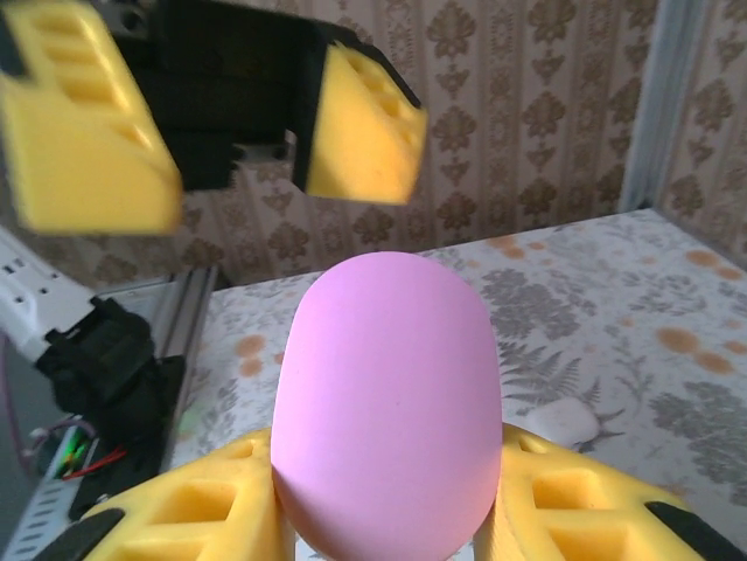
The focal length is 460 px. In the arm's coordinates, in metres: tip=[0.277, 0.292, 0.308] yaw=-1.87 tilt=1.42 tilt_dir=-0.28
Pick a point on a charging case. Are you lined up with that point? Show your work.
Charging case: pixel (385, 397)
Where the gripper would land if lowered vertically: (382, 454)
Offset right in the image ≈ 0.003 m
Offset up in the image ≈ -0.005 m (measured in the arm's xy plane; from this camera angle, the point appears above the landing spot)
Image right, in the arm's axes = (cos(yaw), sin(yaw)) = (cos(-1.87), sin(-1.87)) = (-0.295, -0.956)
Image up, in the arm's axes = (-sin(yaw), cos(yaw)) = (0.956, -0.295)
Move = offset right × image right + offset up × image up = 0.003 × (-0.295, -0.956) + (-0.005) × (0.956, -0.295) = (-0.006, -0.001) m
New position = tip + move = (0.277, 0.292) + (-0.006, -0.001) = (0.271, 0.291) m
Distance to move = √((-0.006)² + (-0.001)²) = 0.006 m
Lined up (within 0.02 m)? 0.006 < 0.02, so yes
